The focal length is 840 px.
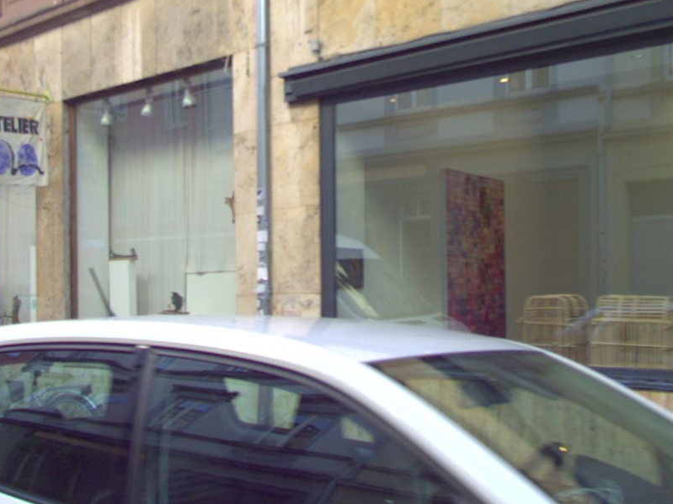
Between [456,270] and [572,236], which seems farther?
[572,236]

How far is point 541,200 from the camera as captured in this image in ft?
35.5

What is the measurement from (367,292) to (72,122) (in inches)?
154

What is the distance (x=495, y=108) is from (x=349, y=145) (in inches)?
131

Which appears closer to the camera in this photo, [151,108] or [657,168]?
[151,108]

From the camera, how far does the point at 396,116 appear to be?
8.08 m

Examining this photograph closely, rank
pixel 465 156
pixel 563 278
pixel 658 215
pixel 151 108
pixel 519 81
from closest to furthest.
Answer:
pixel 519 81
pixel 151 108
pixel 465 156
pixel 658 215
pixel 563 278

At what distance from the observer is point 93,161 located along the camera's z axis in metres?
9.14

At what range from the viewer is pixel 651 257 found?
414 inches

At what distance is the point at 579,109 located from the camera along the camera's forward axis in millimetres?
11032

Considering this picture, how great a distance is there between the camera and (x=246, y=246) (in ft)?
26.5

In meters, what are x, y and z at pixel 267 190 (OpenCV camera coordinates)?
(-0.59, -0.50, 7.03)

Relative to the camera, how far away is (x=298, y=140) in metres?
6.90

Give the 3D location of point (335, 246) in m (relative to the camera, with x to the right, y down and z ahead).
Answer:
(-0.02, -0.04, 6.70)

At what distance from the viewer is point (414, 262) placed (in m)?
8.19

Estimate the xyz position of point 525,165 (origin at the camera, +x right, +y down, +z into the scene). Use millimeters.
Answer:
(2214, -1002, 10427)

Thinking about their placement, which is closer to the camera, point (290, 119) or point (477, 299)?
point (290, 119)

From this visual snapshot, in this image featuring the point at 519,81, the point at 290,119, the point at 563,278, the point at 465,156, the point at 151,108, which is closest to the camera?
the point at 519,81

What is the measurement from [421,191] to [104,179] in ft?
11.6

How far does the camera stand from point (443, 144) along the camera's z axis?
8761 mm

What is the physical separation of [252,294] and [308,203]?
0.94m

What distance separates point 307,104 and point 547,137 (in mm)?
5075

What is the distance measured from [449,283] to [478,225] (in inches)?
37.1
